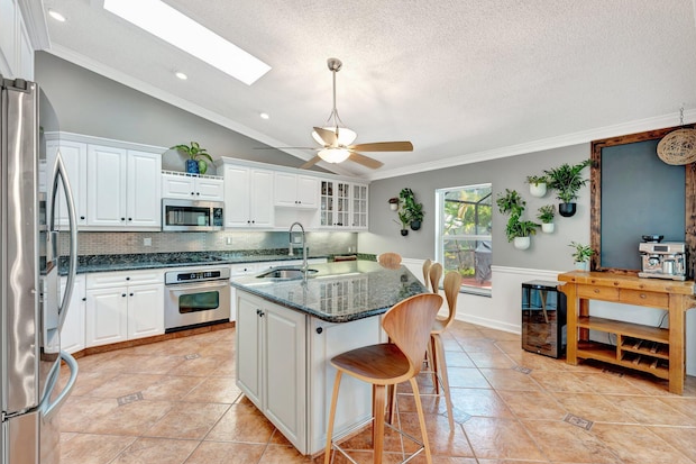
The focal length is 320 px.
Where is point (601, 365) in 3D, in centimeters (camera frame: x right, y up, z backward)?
(242, -127, -305)

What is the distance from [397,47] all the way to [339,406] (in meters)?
2.66

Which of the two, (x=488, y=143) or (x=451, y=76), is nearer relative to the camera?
(x=451, y=76)

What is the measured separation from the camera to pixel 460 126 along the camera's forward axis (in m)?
3.72

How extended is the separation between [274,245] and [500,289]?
3439mm

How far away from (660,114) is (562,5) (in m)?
1.82

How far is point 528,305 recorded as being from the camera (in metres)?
3.41

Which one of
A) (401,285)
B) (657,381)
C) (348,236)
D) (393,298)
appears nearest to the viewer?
(393,298)

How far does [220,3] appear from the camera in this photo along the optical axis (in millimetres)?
2503

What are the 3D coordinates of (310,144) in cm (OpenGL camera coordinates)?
(-59, 138, -504)

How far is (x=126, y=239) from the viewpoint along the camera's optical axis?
4.00 metres

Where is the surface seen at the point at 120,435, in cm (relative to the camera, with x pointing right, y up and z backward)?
(-144, -128, -203)

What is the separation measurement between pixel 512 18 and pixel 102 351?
474cm

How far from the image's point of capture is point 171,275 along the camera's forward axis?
12.3ft

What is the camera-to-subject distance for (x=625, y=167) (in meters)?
3.21

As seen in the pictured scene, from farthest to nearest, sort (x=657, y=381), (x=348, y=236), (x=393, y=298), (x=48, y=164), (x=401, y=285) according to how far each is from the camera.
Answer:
(x=348, y=236) → (x=657, y=381) → (x=401, y=285) → (x=393, y=298) → (x=48, y=164)

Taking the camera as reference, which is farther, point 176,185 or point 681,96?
point 176,185

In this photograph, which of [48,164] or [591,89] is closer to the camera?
[48,164]

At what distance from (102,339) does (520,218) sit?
4867 mm

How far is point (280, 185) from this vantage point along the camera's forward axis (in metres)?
4.93

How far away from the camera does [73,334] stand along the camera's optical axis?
3.15 meters

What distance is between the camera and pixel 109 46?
3.45 meters

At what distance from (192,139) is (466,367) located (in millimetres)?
4450
